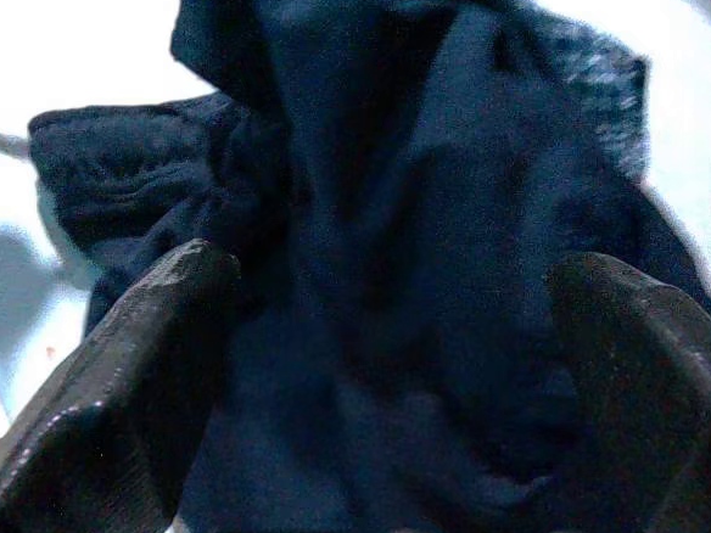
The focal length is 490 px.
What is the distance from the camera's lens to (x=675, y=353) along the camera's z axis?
6.5 centimetres

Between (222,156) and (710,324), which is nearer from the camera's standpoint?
(710,324)

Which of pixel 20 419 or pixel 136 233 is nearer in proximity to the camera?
pixel 20 419

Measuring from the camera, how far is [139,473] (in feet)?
0.21

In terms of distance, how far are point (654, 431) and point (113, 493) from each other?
72 millimetres

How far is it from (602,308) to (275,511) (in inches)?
4.54

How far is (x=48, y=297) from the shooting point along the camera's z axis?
7.80 inches

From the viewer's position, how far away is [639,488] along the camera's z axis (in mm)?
72

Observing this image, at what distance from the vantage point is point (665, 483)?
0.07 m

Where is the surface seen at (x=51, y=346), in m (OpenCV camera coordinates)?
(-0.116, 0.030, 0.190)

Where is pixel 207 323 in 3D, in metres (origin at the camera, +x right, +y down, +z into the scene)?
(-0.024, 0.009, 0.080)

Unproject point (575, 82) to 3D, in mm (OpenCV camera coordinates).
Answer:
(123, -103, 275)

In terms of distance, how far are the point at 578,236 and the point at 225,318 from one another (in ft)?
0.30

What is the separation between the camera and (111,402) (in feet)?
0.19

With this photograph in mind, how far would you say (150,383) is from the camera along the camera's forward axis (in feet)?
0.21

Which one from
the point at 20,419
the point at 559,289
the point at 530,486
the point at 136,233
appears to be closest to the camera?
the point at 20,419

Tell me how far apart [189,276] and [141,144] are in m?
0.15

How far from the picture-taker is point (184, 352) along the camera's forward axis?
0.07 m

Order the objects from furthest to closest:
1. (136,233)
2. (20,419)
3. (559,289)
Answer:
(136,233) > (559,289) > (20,419)

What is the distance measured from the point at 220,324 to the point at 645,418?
68 mm

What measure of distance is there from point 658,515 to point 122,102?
10.28 inches

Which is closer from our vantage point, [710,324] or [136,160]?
[710,324]

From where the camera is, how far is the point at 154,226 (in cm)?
18.4
